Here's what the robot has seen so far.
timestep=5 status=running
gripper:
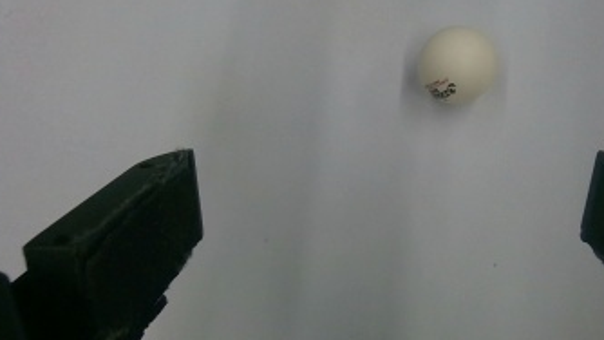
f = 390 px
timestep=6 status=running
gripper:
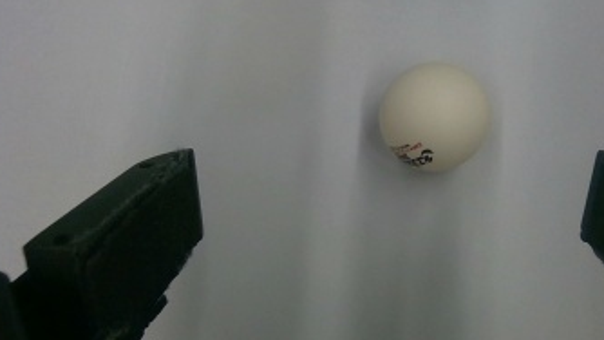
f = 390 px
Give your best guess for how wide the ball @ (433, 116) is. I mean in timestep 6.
3.7 centimetres
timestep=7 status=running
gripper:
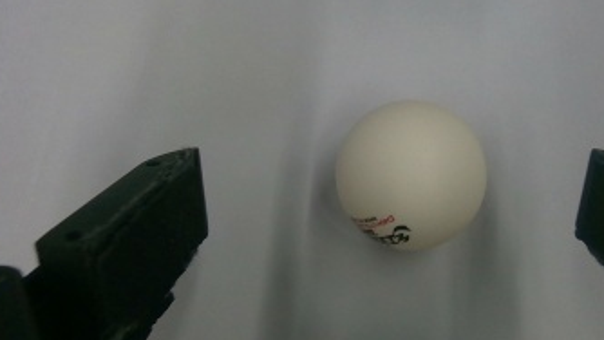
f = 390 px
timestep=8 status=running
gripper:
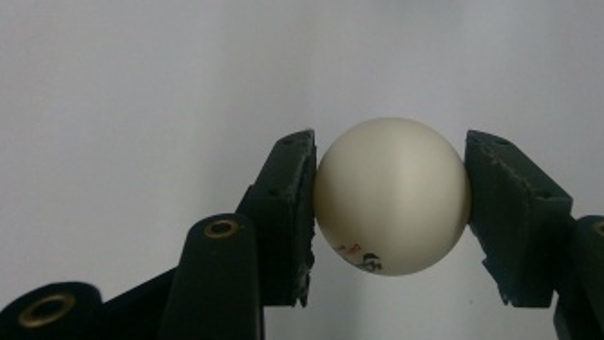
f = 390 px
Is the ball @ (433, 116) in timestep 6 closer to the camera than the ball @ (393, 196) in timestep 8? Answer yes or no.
no
